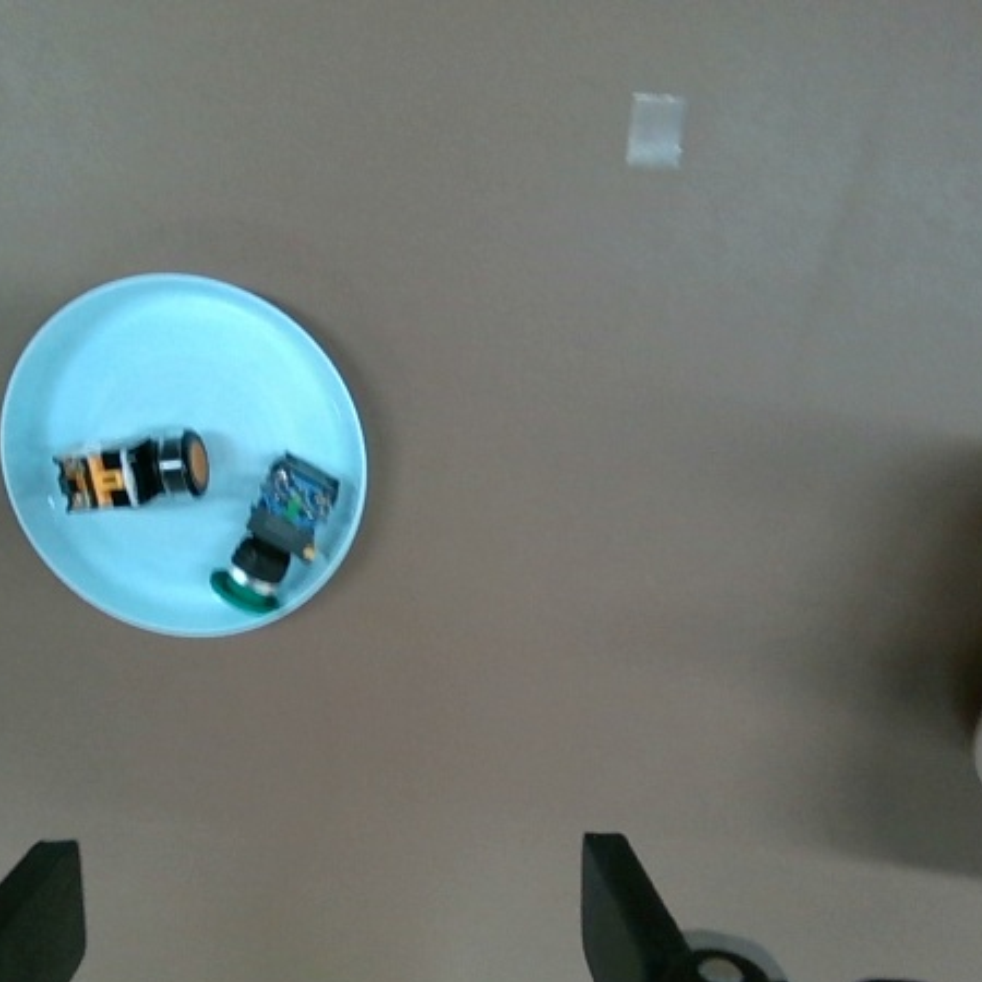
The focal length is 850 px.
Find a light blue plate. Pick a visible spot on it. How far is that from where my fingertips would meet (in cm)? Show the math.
Where the fingertips would meet: pixel (337, 853), depth ≈ 16.4 cm
Light blue plate: pixel (158, 354), depth ≈ 42.5 cm
Forward = object depth − fingertip depth = 42.5 − 16.4 = 26.1 cm
Right of the fingertips ≈ -10.7 cm
Down from the fingertips ≈ -15.2 cm
Distance = √(forward² + right² + down²) = √(26.1² + (-10.7)² + (-15.2)²) = 32.0 cm
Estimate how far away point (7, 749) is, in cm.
50.4
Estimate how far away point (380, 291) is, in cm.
41.3
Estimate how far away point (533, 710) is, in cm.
48.1
